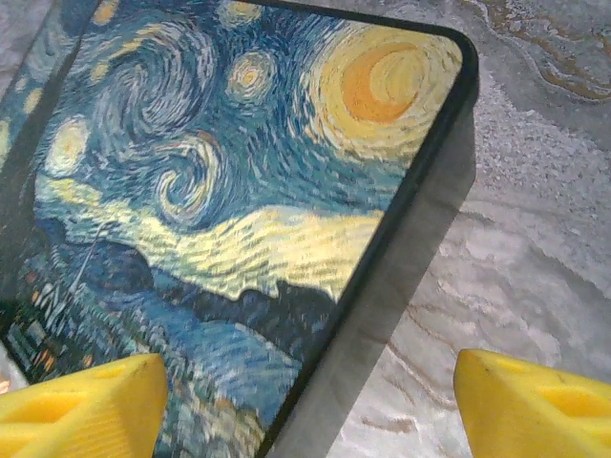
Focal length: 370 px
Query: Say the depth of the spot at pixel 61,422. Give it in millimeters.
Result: 62 mm
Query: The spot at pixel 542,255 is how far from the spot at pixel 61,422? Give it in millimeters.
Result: 170 mm
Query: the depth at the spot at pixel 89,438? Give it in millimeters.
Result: 64 mm
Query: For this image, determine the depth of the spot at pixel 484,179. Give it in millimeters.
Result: 173 mm
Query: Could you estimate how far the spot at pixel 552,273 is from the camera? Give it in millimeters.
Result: 153 mm
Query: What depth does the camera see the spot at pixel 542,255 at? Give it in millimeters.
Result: 156 mm
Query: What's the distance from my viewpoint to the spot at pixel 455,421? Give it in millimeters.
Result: 154 mm
